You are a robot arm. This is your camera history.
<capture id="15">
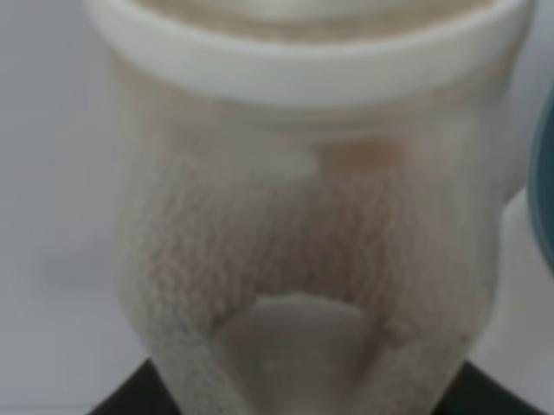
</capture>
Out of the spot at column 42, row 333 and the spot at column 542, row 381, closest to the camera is the spot at column 542, row 381.
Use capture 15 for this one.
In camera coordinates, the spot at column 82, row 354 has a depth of 20.7 cm.
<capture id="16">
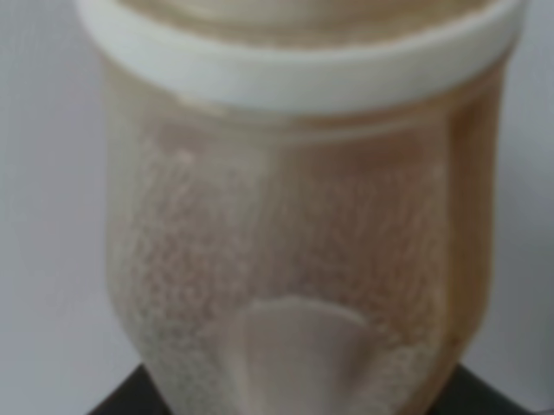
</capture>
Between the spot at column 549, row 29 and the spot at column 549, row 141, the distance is 3.8 cm.
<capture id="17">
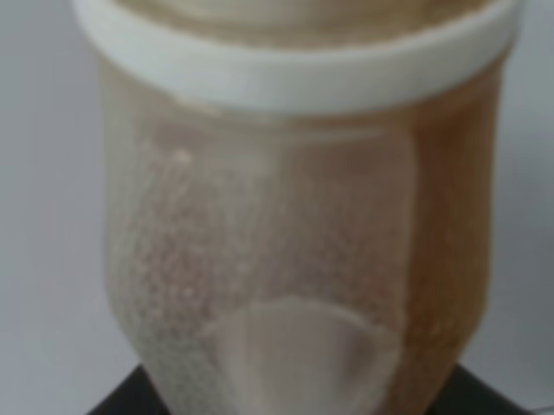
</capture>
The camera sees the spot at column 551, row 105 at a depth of 20.5 cm.
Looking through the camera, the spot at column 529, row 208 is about 21.0 cm away.
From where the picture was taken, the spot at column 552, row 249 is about 20.9 cm away.
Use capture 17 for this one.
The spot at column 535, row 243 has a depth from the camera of 21.1 cm.
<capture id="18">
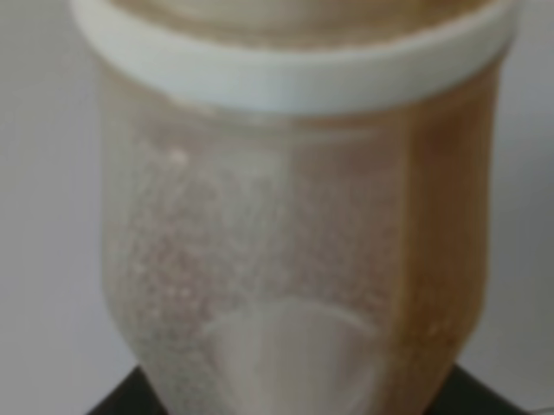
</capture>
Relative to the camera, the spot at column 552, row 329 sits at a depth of 19.4 cm.
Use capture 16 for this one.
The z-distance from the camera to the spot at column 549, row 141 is 18.6 cm.
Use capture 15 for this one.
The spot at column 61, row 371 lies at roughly 21.1 cm from the camera.
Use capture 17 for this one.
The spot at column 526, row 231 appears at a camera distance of 21.1 cm.
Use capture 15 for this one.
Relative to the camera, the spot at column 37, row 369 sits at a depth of 21.0 cm.
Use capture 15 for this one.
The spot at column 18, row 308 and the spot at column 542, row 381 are 18.2 cm apart.
